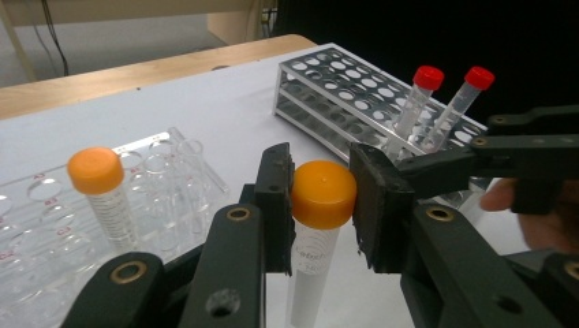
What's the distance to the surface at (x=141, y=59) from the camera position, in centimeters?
176.1 cm
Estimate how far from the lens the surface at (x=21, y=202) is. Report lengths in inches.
6.6 in
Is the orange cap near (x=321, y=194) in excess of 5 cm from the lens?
yes
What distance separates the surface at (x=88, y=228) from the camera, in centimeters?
16.3 cm
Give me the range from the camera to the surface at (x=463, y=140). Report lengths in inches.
11.4 in
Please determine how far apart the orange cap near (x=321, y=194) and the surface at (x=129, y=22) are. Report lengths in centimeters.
253.4 cm
